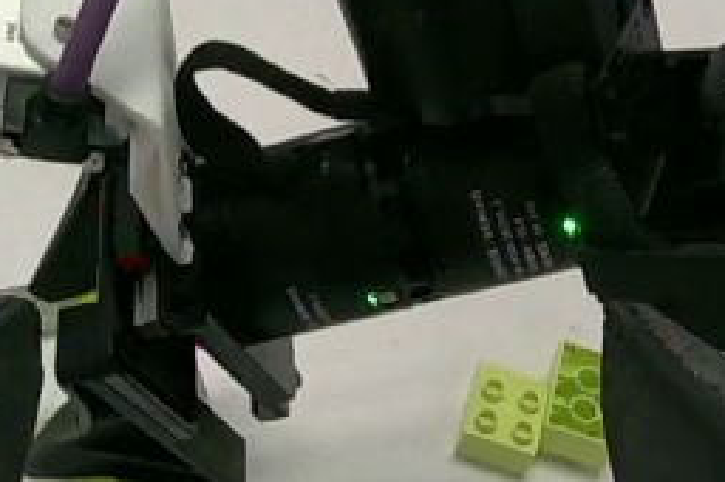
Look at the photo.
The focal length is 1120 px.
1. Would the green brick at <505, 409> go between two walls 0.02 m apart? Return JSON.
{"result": false}
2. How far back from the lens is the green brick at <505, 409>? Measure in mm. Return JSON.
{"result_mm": 474}
